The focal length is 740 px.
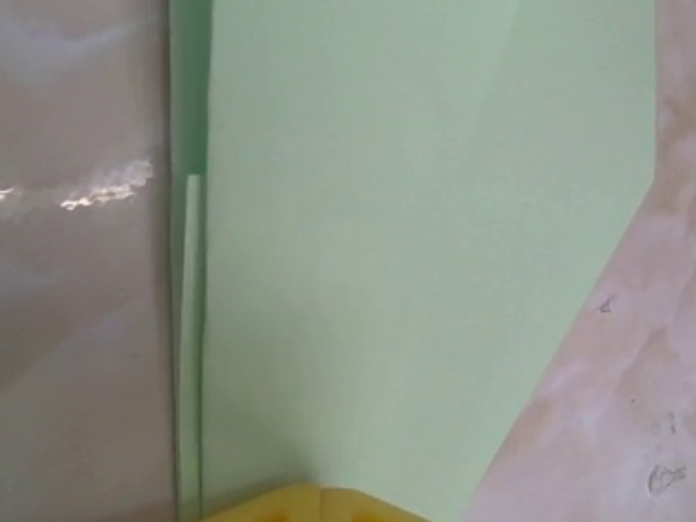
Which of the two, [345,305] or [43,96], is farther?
[345,305]

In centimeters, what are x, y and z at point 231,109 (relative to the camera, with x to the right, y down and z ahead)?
(-1.3, -1.7, 8.4)

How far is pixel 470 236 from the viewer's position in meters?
0.109

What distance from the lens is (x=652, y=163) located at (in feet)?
0.458

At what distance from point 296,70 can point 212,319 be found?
3.2 centimetres

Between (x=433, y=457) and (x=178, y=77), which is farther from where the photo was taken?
(x=433, y=457)

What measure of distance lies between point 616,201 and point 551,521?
0.187 feet

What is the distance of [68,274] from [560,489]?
9.3cm

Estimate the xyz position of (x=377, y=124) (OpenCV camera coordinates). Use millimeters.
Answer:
(4, -18, 97)

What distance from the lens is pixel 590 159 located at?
127 mm

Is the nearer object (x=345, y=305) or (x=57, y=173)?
(x=57, y=173)

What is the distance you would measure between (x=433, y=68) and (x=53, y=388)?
64 mm

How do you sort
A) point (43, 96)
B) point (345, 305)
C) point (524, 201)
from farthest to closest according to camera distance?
point (524, 201) → point (345, 305) → point (43, 96)

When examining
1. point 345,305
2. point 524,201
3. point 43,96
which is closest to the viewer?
point 43,96

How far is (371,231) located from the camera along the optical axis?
97 millimetres

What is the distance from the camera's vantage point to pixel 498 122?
0.366ft

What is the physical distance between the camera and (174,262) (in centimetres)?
8.3

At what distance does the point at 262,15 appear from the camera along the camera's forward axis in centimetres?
8.6

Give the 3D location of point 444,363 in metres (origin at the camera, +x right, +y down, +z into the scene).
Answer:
(0.014, 0.015, 0.107)

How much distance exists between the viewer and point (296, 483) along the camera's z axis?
9.2 centimetres

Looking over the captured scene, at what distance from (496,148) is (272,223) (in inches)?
1.63

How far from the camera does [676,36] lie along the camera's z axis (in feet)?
0.466
